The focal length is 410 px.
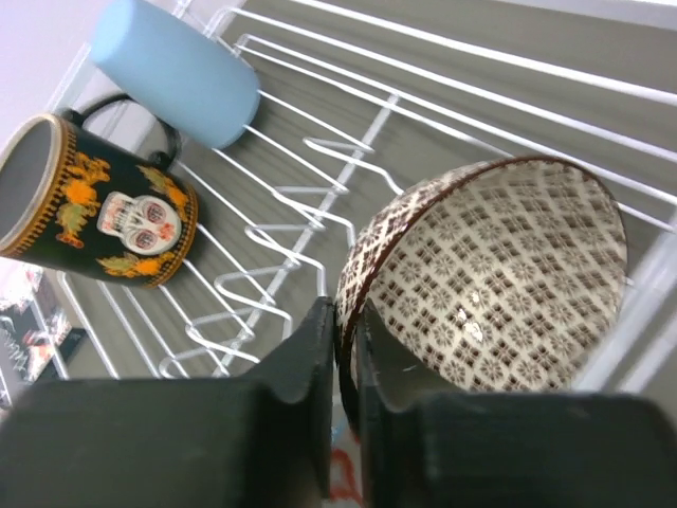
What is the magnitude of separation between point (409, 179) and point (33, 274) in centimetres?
42.1

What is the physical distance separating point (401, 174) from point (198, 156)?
0.667ft

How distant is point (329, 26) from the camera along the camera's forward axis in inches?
13.49

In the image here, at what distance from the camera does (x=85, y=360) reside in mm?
398

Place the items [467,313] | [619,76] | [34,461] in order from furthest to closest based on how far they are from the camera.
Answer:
[619,76]
[467,313]
[34,461]

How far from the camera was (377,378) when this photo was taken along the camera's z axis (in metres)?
0.079

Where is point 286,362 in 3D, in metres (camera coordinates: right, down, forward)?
(-0.012, 0.023, 0.088)

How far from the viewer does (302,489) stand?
0.234ft

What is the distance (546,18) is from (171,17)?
242mm

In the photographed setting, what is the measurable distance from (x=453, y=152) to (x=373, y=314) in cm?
16.8

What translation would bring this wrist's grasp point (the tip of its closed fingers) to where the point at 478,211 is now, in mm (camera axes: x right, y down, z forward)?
(52, -36, 11)

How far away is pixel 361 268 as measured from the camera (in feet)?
0.417

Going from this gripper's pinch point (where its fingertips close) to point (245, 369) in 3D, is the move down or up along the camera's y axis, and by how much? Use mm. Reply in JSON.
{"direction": "down", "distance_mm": 63}

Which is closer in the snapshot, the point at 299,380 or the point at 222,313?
the point at 299,380

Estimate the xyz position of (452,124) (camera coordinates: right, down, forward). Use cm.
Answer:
(6.9, -8.4, 26.4)

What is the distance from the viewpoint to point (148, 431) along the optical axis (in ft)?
0.105

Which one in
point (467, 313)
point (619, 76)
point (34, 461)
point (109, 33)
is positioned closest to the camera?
point (34, 461)

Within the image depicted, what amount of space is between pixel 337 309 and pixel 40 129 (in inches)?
10.17

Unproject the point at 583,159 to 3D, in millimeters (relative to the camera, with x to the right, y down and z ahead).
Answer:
(129, -51, 221)

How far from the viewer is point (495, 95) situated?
251 mm

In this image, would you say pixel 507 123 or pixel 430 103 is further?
pixel 430 103

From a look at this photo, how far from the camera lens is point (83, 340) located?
1.339ft

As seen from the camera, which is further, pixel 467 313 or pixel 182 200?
pixel 182 200

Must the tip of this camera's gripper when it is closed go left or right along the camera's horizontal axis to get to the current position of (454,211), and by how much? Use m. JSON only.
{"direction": "right", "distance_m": 0.042}

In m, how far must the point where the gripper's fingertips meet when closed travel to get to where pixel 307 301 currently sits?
0.139

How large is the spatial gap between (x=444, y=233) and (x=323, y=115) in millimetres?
192

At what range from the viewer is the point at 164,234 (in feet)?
1.035
